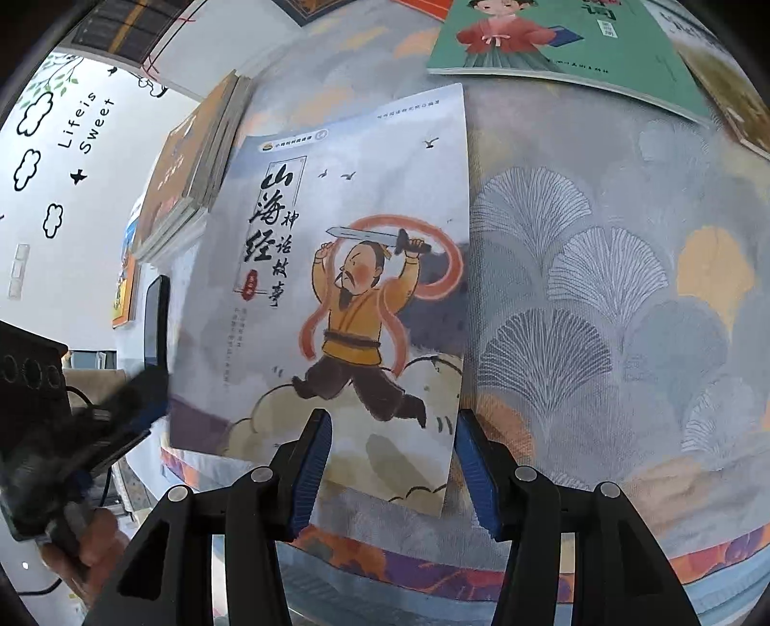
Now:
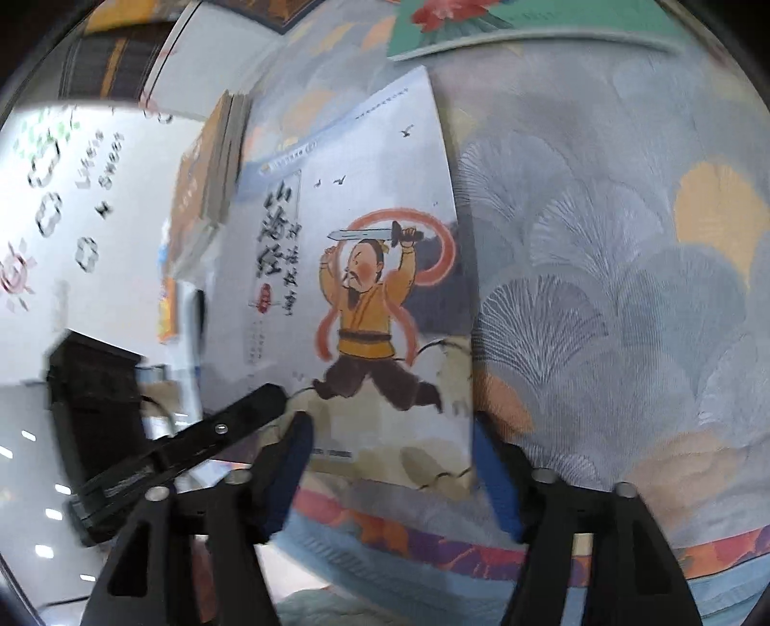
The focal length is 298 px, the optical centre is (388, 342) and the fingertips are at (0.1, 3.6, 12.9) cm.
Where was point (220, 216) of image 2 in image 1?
[205, 197]
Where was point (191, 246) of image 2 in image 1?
[166, 226]
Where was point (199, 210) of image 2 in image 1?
[184, 187]
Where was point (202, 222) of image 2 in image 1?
[184, 201]
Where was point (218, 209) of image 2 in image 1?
[204, 189]
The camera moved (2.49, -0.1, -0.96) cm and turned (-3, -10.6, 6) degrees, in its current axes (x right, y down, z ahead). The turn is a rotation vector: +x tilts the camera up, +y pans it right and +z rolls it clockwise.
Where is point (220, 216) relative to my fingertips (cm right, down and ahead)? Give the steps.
Match in image 1: (205, 197)
Lens distortion: too large to triangulate
Depth by eye: about 22.8 cm
Right of the camera: about -15.7 cm
Down from the camera: about -11.7 cm
From the fingertips = (right, down, depth) - fingertips = (-15.7, -11.7, 22.8) - (0.1, 3.6, 12.9) = (-15.8, -15.3, 9.9) cm
Would the fingertips close on that exact spot? no
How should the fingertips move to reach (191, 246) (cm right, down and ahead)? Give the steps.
Match in image 1: (166, 226)
Lens distortion: too large to triangulate
Depth by eye: about 24.5 cm
Right of the camera: about -20.2 cm
Down from the camera: about -9.8 cm
From the fingertips = (right, down, depth) - fingertips = (-20.2, -9.8, 24.5) - (0.1, 3.6, 12.9) = (-20.3, -13.4, 11.6) cm
Would the fingertips close on that exact spot? no
